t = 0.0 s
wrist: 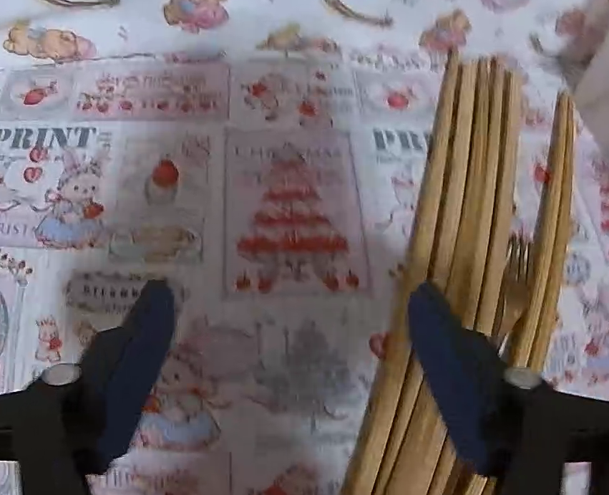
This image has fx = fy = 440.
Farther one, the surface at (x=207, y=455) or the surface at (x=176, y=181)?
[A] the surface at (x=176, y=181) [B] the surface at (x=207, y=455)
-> [A] the surface at (x=176, y=181)
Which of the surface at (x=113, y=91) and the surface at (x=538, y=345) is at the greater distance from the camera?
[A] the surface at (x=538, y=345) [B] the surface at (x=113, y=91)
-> [B] the surface at (x=113, y=91)
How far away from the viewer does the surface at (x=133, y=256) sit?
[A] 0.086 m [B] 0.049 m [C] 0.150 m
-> [C] 0.150 m
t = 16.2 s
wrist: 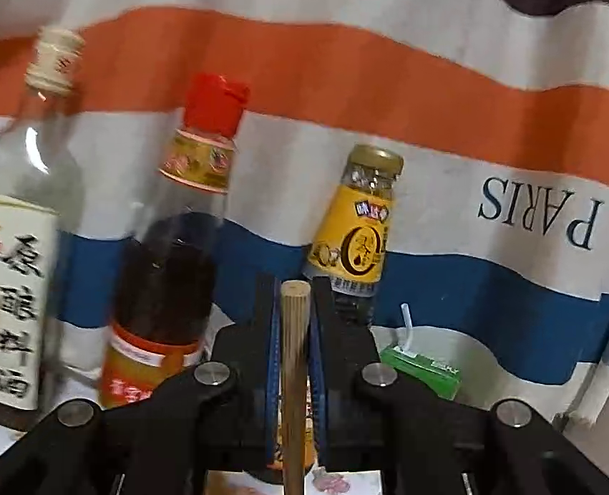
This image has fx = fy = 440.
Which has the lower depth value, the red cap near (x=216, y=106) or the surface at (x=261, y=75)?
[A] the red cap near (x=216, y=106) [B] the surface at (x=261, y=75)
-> [A] the red cap near (x=216, y=106)
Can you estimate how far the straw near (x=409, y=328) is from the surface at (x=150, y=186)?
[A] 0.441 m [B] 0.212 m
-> [B] 0.212 m
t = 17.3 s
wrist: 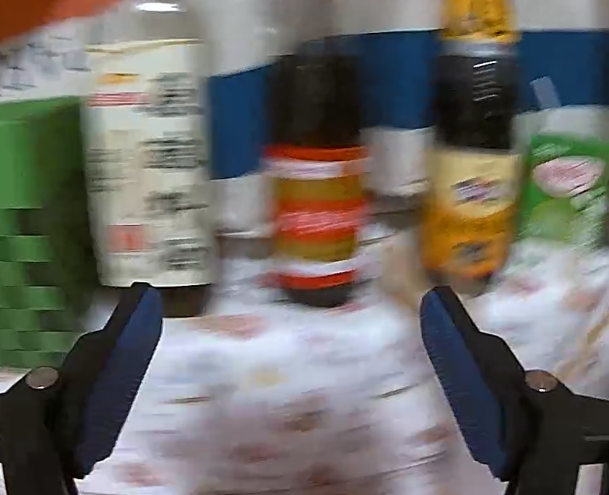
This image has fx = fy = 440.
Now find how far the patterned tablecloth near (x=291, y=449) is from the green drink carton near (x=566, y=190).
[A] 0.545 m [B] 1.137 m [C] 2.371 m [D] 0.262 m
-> [D] 0.262 m
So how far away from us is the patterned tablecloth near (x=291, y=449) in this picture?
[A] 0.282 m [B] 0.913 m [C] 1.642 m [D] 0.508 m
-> [A] 0.282 m
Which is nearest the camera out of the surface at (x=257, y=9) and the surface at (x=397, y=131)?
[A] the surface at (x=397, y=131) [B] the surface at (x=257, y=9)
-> [B] the surface at (x=257, y=9)
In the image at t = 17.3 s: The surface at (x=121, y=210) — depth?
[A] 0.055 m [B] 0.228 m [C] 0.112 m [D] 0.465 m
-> [B] 0.228 m
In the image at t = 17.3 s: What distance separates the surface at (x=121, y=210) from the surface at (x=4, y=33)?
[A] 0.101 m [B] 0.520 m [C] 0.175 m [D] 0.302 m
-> [C] 0.175 m
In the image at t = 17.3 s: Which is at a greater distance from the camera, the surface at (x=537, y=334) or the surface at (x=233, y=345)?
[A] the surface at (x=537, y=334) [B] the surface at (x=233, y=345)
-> [A] the surface at (x=537, y=334)
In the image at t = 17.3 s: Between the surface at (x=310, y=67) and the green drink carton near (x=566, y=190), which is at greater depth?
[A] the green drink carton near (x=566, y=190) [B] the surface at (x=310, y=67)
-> [A] the green drink carton near (x=566, y=190)
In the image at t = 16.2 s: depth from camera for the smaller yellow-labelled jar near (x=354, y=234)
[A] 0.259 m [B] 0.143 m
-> [A] 0.259 m
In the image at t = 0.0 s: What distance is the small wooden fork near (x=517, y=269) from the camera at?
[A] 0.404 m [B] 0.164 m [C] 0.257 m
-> [B] 0.164 m
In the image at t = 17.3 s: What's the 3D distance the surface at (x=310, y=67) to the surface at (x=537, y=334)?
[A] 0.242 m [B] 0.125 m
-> [A] 0.242 m
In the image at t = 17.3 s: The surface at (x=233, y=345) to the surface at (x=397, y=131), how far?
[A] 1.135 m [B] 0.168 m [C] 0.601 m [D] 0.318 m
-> [B] 0.168 m
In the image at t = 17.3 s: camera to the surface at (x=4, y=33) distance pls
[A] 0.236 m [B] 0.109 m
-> [A] 0.236 m
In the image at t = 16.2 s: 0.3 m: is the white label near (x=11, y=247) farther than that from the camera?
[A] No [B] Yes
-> [A] No
